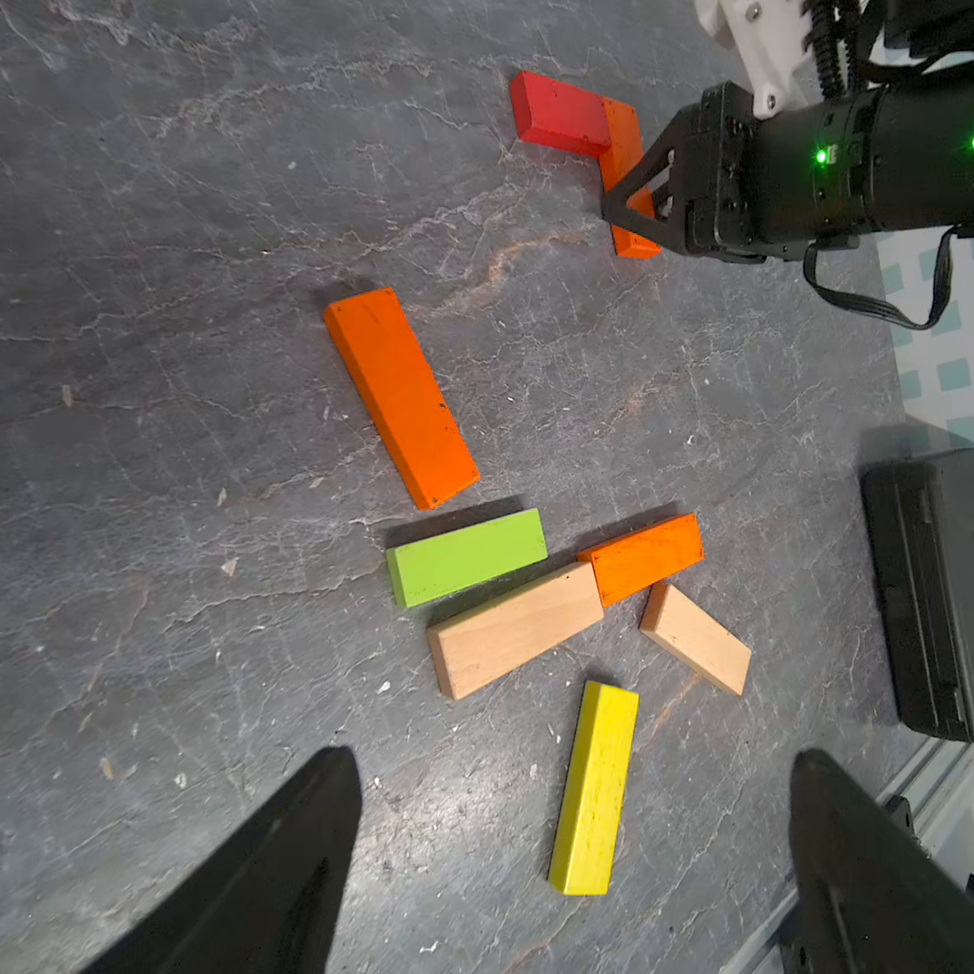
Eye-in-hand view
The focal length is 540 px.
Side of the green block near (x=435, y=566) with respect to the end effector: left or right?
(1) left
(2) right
1
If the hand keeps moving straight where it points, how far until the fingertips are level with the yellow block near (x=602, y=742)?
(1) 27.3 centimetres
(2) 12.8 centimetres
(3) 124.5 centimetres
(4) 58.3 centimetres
2
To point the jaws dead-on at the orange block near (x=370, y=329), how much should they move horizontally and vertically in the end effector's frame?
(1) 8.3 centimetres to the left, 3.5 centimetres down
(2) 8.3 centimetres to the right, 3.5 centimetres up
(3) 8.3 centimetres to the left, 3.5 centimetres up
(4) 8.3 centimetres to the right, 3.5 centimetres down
3
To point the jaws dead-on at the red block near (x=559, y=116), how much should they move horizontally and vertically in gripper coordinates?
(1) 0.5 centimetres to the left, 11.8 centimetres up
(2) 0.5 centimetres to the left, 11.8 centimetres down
1
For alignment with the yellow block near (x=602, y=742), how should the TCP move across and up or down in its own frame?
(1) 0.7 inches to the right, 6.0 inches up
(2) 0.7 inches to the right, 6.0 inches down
2
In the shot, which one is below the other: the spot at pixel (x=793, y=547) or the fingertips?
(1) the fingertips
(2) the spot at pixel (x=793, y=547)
1
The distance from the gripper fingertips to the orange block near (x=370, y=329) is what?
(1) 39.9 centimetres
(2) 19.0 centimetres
2
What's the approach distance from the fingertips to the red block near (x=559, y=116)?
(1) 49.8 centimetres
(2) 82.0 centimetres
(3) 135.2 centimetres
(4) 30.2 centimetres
4
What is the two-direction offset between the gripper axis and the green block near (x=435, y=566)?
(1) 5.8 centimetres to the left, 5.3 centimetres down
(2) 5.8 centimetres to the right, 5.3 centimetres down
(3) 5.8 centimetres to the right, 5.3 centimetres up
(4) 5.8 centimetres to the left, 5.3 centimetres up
1
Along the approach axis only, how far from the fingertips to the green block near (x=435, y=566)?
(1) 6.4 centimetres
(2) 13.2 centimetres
2
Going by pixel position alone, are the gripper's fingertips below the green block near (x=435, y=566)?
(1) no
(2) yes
2
